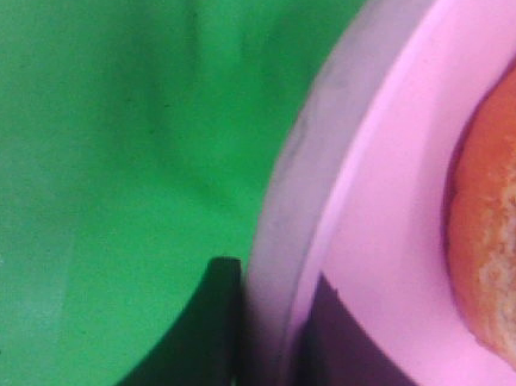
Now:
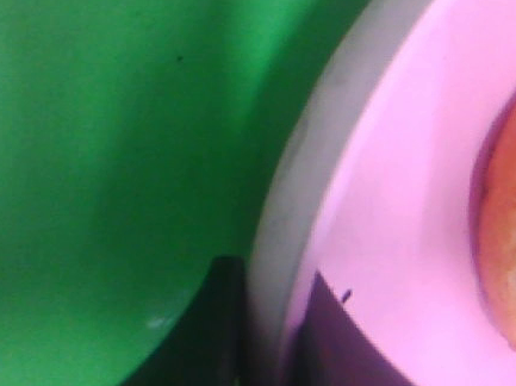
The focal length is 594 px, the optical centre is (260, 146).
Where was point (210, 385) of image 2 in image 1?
on the gripper
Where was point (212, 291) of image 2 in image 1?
on the gripper
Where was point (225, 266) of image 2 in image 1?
on the gripper
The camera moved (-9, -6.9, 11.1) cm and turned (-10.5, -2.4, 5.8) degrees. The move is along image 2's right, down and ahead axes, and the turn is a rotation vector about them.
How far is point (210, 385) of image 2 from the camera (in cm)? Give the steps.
Match in image 1: it moves with the camera, so can't triangulate
Estimated depth ≈ 7.3 cm
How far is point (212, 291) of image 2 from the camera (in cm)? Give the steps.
Match in image 1: it moves with the camera, so can't triangulate
Estimated depth ≈ 10.0 cm
